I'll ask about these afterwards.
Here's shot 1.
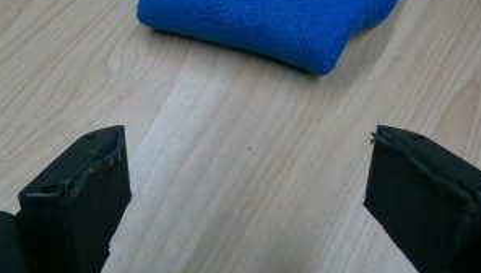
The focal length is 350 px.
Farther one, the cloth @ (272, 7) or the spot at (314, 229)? cloth @ (272, 7)
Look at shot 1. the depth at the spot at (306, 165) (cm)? 15.1
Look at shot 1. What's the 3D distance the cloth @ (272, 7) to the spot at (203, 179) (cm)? 8.6
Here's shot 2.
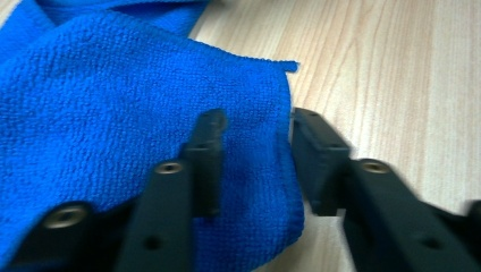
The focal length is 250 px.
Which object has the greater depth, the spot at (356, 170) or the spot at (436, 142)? spot at (436, 142)
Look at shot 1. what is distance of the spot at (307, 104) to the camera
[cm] 16.9
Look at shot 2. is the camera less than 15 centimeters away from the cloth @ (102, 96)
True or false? True
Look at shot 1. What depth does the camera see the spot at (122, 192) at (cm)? 9.5
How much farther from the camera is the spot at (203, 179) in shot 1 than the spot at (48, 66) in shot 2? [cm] 5.6
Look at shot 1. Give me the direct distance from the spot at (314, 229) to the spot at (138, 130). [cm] 8.6
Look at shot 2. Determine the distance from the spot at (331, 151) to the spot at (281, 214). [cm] 2.9
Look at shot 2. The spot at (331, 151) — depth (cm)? 7.3
